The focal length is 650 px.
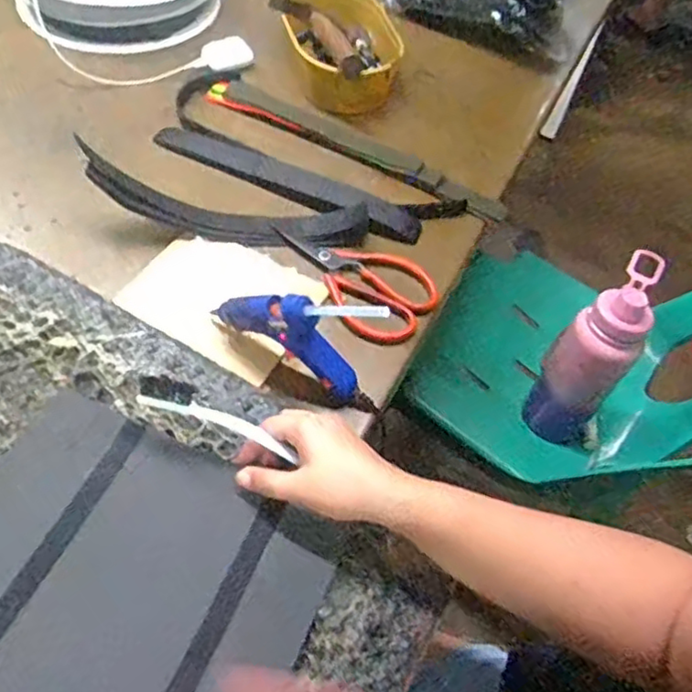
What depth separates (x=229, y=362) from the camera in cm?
58.5

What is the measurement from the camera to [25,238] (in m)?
0.633

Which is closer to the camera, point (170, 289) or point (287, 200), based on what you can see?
point (170, 289)

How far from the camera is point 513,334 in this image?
1034 mm

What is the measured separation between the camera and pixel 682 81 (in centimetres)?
227.4

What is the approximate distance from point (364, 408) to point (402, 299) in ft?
0.406

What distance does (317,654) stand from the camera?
442 millimetres

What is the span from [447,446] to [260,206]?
16.96 inches

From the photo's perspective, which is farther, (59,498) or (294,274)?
(294,274)

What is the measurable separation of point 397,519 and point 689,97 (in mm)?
2379

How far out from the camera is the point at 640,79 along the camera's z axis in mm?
2336

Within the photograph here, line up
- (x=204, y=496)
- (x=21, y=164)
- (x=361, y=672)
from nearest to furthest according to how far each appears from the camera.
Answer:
1. (x=361, y=672)
2. (x=204, y=496)
3. (x=21, y=164)

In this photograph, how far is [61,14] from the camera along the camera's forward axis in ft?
2.536

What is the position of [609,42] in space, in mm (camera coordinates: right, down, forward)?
(914, -1054, 2272)

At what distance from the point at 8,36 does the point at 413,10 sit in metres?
0.544

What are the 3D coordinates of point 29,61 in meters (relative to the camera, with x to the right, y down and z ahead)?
(-0.380, -0.341, 0.785)

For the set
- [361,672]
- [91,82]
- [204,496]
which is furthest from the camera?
[91,82]

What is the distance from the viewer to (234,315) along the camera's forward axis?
546mm

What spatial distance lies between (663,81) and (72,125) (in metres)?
2.209

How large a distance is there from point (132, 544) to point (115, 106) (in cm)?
54.3

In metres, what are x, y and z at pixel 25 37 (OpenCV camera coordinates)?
(-0.395, -0.380, 0.806)

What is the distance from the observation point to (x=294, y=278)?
0.636m

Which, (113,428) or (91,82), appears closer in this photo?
(113,428)
